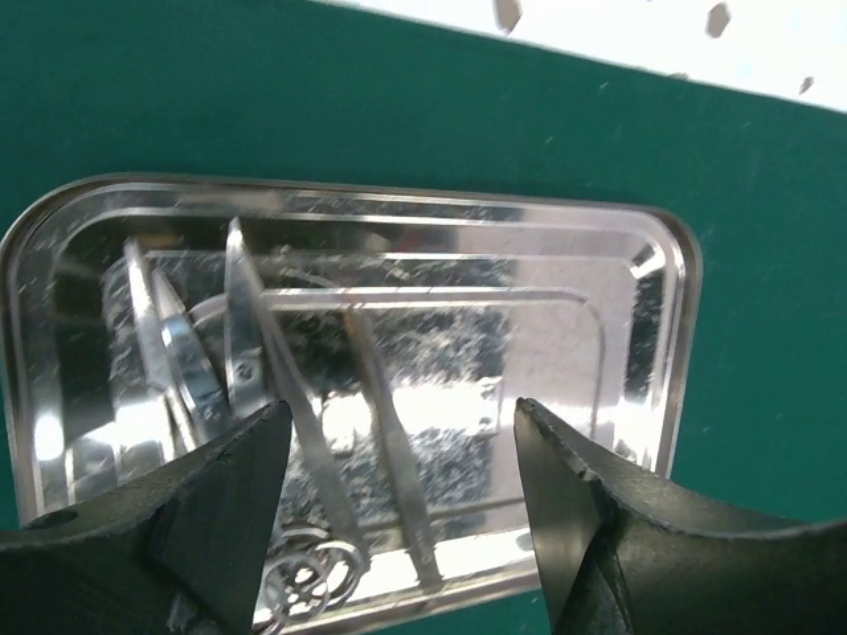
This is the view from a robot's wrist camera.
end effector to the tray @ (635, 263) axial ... 3 inches
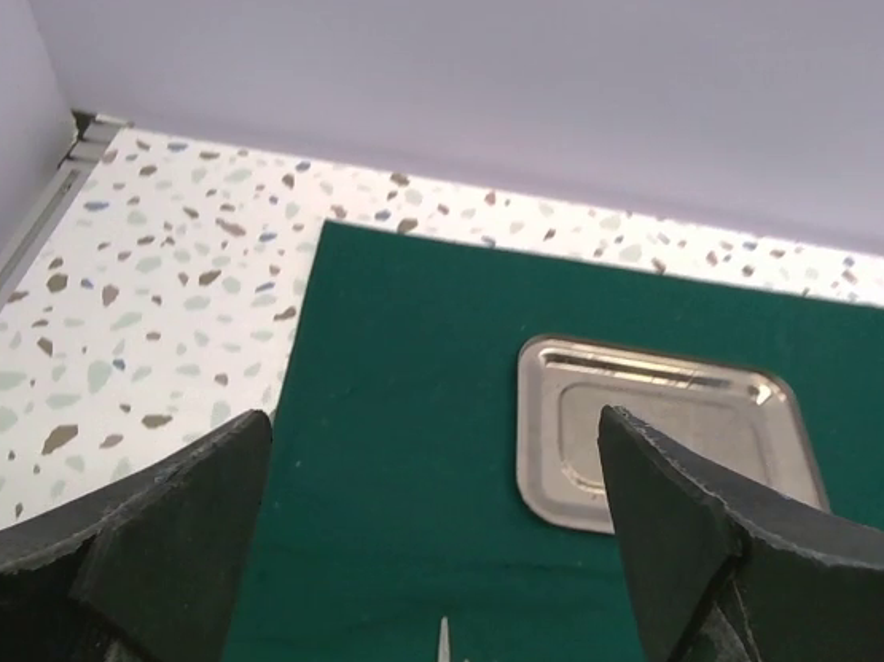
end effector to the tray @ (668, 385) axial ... 9 inches
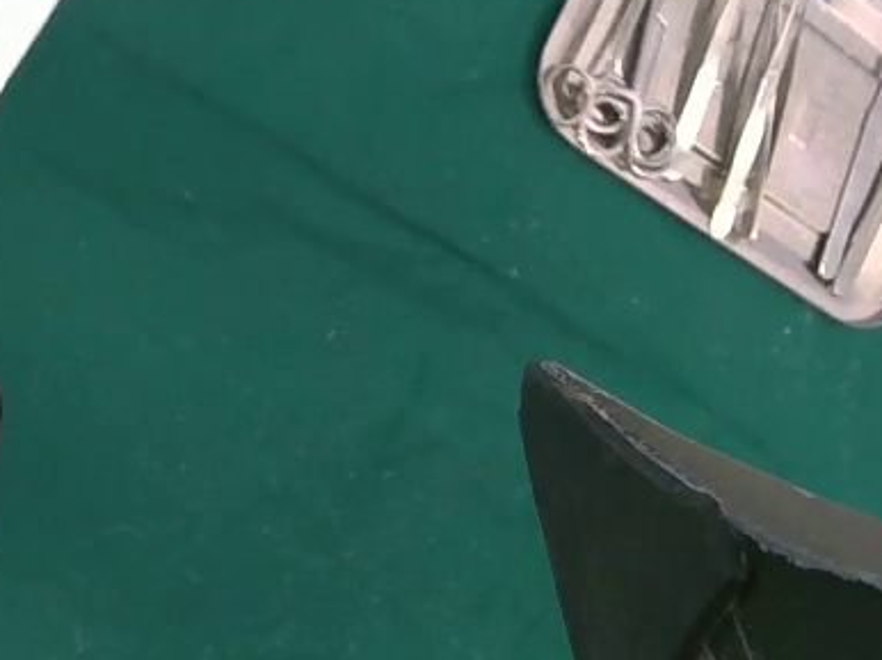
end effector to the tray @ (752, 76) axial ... 11 inches
